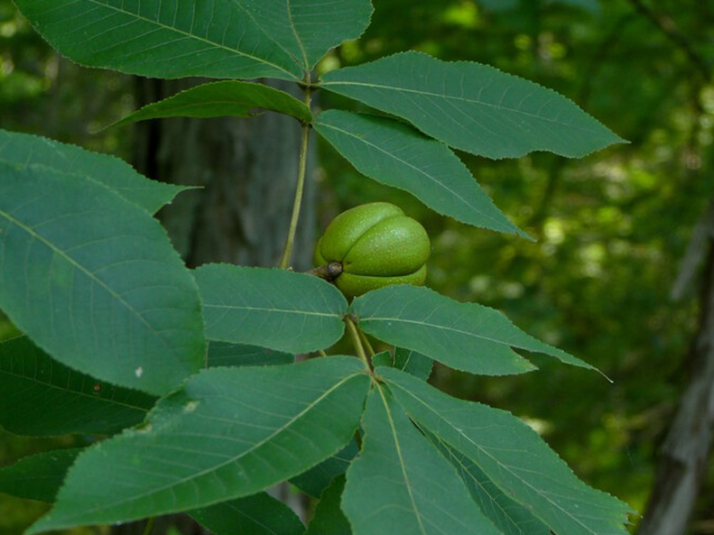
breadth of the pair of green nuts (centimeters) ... 4
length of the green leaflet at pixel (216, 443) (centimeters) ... 11
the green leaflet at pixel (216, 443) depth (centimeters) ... 39
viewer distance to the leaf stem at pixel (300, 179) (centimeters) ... 51
